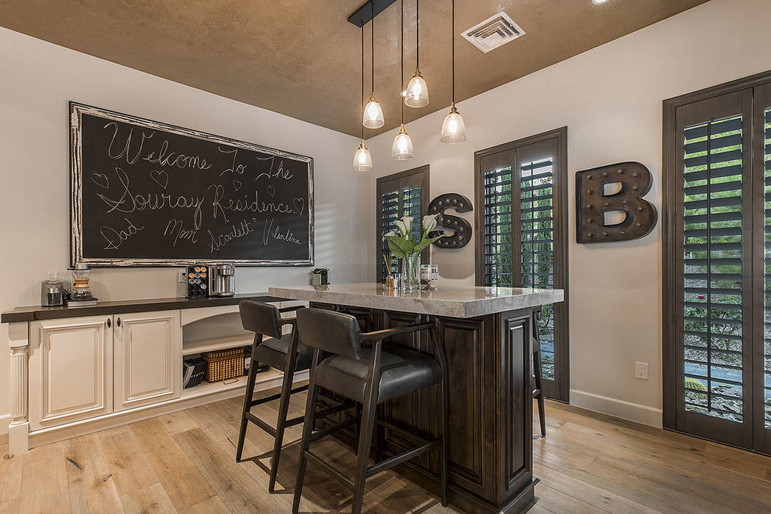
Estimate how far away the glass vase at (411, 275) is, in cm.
232.8
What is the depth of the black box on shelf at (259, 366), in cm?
360.2
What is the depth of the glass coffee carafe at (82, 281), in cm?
274.8
